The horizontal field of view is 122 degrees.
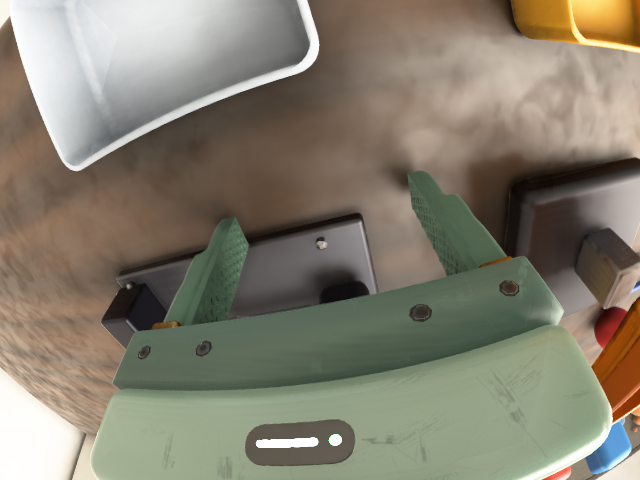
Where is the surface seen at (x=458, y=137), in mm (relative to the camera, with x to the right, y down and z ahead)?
(72, -54, 139)

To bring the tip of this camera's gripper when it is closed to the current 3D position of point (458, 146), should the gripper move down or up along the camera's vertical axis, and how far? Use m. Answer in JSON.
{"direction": "up", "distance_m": 0.035}

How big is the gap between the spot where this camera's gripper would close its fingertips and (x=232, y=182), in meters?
0.051

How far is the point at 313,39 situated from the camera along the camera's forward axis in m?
0.078

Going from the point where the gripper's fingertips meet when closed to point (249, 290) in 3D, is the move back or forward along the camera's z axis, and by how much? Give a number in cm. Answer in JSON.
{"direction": "forward", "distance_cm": 3.3}

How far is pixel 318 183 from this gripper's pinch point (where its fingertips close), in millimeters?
15

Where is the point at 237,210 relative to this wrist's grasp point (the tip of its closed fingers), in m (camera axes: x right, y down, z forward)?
(-0.048, -0.002, 0.012)

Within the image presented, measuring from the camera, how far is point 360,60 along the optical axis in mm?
119

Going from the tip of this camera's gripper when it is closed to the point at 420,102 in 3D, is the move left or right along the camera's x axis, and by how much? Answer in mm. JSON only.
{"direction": "right", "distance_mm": 47}

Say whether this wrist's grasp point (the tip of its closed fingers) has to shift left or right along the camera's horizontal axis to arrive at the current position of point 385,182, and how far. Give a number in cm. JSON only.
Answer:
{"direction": "right", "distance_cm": 3.3}

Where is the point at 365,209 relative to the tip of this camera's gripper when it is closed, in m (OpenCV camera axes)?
(0.024, -0.002, 0.012)

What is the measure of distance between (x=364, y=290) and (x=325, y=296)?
0.022 meters

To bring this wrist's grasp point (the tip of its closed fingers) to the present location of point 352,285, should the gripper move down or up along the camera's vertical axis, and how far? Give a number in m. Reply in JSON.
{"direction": "down", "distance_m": 0.040}

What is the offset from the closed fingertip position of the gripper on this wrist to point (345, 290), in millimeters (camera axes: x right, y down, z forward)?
(12, 43, 12)

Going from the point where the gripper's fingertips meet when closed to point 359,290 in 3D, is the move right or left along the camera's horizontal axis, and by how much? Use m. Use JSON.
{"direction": "right", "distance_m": 0.020}

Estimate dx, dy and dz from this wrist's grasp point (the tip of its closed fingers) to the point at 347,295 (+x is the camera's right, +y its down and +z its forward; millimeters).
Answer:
(13, 45, 8)

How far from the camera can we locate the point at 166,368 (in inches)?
2.45

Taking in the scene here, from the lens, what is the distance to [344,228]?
6.27 inches
